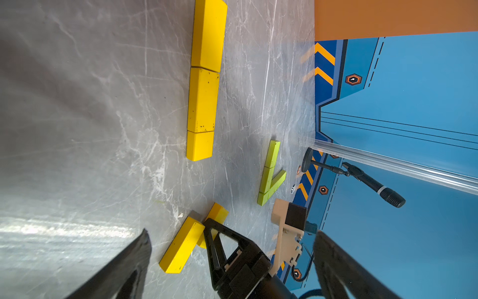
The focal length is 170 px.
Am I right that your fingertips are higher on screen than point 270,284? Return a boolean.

True

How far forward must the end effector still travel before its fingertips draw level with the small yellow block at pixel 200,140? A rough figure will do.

4 in

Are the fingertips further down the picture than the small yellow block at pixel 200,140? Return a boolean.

True

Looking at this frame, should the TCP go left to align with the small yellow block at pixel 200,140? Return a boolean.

True

